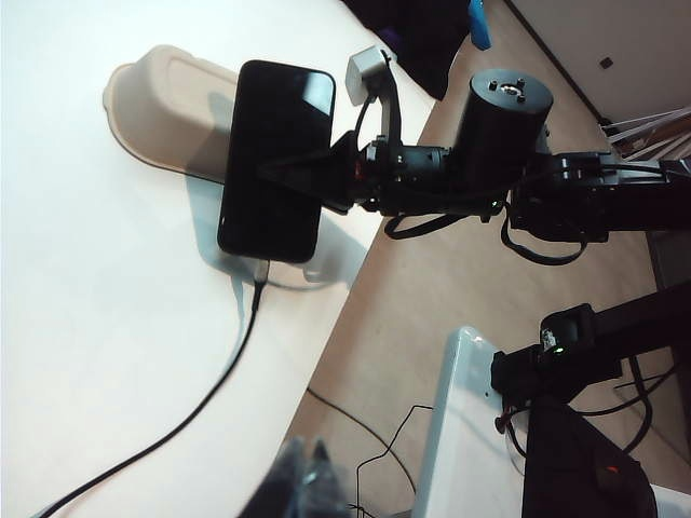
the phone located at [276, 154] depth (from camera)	0.414 m
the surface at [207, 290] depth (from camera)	0.413 m
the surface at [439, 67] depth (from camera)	0.857 m
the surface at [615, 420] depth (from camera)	2.329 m
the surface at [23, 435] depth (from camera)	0.289 m
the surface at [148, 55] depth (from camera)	0.427 m
